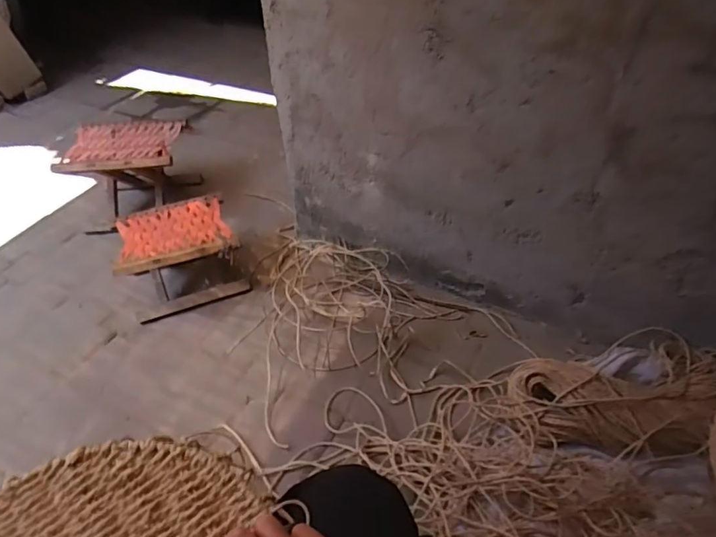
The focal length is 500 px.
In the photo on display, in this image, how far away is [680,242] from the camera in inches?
39.04

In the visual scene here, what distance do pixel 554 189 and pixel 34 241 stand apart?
4.853 ft

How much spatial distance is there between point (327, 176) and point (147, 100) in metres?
1.54

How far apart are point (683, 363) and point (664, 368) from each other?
0.182ft

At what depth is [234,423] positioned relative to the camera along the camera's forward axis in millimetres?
1068

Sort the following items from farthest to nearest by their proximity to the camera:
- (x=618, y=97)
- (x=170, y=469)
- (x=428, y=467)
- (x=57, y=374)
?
(x=57, y=374) > (x=428, y=467) > (x=618, y=97) > (x=170, y=469)

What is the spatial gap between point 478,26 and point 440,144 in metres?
0.24

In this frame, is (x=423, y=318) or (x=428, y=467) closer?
(x=428, y=467)

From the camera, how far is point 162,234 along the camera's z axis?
4.133 feet

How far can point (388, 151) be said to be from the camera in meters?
1.14

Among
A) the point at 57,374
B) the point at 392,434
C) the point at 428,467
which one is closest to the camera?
the point at 428,467

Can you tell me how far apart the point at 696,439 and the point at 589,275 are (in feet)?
1.27

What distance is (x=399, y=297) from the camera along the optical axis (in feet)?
4.33

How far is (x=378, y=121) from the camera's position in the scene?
43.28 inches

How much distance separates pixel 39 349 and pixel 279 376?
593mm

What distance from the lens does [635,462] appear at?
969 mm

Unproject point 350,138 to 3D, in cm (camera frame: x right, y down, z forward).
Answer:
(-1.6, -30.3, 117.0)

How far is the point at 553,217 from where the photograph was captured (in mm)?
1051

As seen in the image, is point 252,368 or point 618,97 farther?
point 252,368

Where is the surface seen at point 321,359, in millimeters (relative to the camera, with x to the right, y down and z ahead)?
(-85, 215, 1187)

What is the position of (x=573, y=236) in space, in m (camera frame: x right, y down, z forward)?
(0.463, -0.068, 1.063)

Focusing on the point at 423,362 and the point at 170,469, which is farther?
the point at 423,362

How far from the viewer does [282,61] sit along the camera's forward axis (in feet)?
3.65
